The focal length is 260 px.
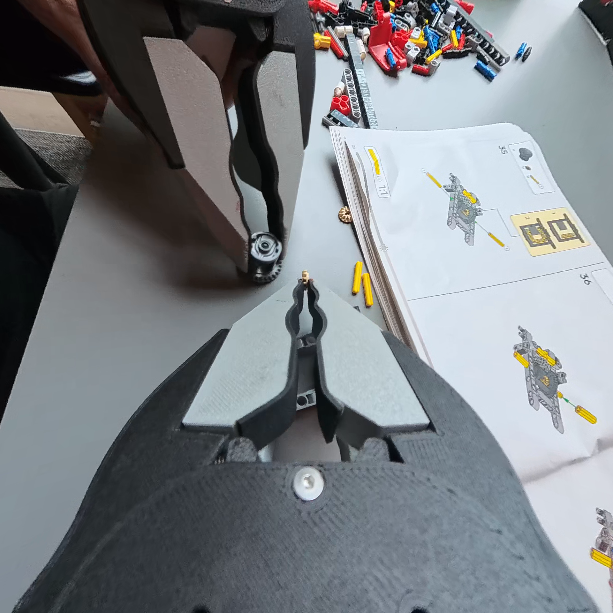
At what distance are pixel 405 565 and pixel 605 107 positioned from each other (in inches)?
18.09

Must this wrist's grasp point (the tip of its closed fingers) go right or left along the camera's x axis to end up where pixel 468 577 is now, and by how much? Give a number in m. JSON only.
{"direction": "right", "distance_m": 0.025}

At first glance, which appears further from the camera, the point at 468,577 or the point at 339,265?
the point at 339,265

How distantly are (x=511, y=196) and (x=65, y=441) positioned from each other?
1.168 feet

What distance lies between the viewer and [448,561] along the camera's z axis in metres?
0.041

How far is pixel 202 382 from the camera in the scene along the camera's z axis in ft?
0.246

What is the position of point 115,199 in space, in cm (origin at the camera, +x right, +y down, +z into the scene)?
(-13.0, -7.3, 17.5)

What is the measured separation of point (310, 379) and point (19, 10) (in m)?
0.321

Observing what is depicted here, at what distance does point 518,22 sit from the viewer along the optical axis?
0.296 metres

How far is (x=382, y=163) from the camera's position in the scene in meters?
0.201

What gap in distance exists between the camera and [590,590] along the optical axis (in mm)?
145

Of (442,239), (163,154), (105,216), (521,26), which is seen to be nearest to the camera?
(163,154)

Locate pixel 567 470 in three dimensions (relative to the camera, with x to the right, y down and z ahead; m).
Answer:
(0.164, 0.103, 0.162)

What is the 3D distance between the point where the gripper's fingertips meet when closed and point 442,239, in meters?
0.118

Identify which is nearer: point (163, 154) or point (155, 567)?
point (155, 567)

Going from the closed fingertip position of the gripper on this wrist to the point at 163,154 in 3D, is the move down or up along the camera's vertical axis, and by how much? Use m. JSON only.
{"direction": "up", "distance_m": 0.050}

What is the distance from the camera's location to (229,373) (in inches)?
3.06

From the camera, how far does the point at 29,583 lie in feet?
0.388

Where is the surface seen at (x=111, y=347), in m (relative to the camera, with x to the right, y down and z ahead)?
(-0.114, 0.024, 0.150)

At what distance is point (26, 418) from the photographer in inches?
5.33

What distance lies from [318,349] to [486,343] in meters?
0.143

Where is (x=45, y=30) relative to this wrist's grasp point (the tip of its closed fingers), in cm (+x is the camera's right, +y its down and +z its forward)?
(-19.2, -18.9, 3.6)

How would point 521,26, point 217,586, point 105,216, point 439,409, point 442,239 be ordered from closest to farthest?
point 217,586 < point 439,409 < point 105,216 < point 442,239 < point 521,26

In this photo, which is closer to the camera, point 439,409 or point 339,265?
point 439,409

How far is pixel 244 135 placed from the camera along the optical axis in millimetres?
153

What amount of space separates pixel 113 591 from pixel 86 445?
136mm

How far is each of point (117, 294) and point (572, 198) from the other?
0.374m
